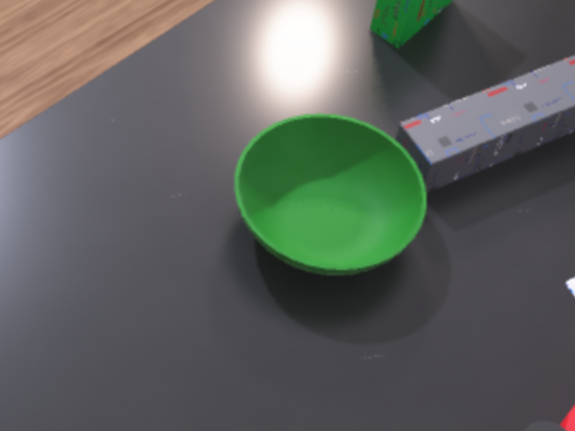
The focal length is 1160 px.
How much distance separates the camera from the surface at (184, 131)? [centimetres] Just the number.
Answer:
89.1
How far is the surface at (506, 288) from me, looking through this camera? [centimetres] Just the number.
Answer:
84.2
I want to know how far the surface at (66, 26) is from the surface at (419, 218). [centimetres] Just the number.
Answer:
149.0
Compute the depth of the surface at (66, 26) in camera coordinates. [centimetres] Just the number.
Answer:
218.1
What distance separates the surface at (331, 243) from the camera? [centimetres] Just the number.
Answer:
84.2
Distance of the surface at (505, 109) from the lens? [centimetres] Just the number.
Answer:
89.1
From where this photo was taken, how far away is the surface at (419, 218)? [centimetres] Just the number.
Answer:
82.1
